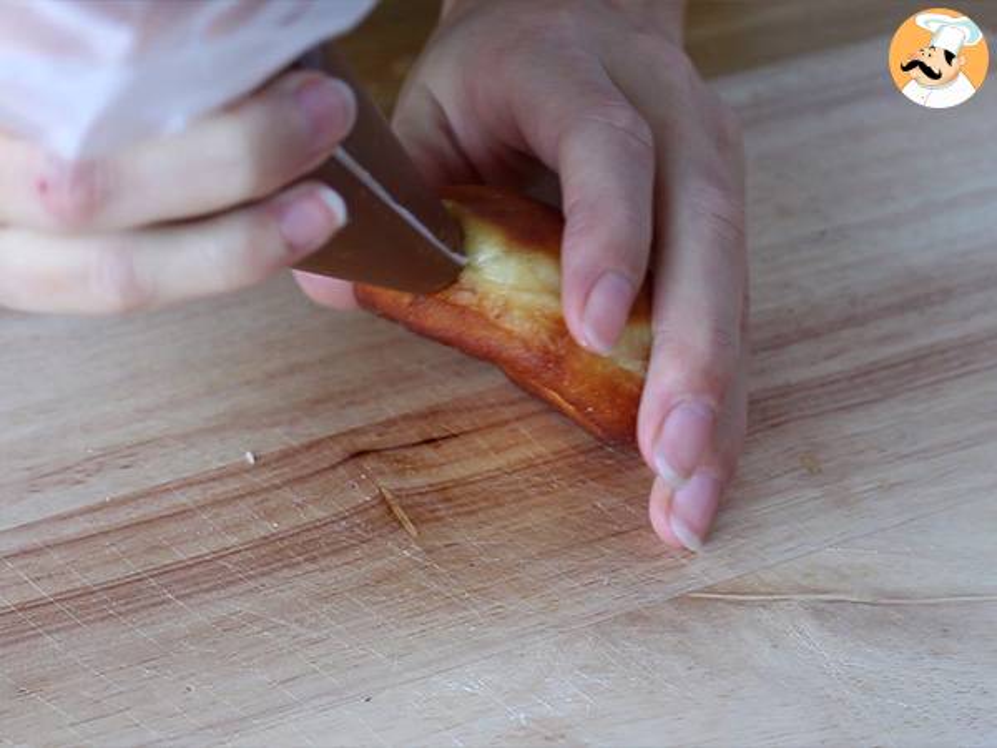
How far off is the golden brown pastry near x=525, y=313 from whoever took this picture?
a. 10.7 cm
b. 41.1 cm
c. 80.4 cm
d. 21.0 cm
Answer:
b
